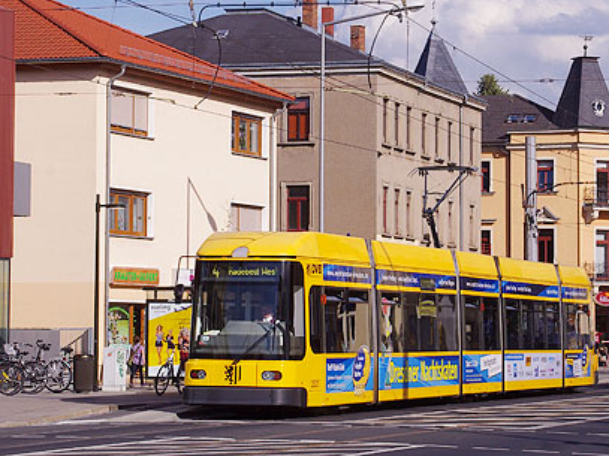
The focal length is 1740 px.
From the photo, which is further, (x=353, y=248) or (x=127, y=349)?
(x=127, y=349)

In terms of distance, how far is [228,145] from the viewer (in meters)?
52.9

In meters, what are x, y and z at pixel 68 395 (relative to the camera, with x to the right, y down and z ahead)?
(-5.52, 3.91, 40.60)

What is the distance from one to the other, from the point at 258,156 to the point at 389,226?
12.8m

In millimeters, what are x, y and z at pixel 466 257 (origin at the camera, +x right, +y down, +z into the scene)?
(3575, 660, 38555)

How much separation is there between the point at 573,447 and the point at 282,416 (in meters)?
9.29

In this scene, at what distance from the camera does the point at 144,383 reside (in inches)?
1787

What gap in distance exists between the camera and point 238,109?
53521 mm

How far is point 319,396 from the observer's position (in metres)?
30.1

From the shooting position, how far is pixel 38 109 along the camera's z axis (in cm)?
4663

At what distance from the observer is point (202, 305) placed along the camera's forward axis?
30.4 m

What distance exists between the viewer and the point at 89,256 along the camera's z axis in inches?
1803

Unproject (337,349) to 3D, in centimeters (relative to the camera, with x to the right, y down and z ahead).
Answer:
(58, 215, 3091)

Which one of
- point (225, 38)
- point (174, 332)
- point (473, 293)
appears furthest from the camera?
point (225, 38)

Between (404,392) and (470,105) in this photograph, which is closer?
(404,392)

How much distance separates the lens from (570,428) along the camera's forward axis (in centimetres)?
2799

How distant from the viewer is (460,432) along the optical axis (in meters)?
26.4

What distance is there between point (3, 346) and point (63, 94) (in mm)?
7717

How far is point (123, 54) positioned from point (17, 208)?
6.16 m

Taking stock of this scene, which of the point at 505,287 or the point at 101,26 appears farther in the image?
the point at 101,26

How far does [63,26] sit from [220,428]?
72.4ft

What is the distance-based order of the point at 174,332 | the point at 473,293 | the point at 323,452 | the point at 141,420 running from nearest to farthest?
the point at 323,452
the point at 141,420
the point at 473,293
the point at 174,332

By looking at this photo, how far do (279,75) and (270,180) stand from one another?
11.3 m
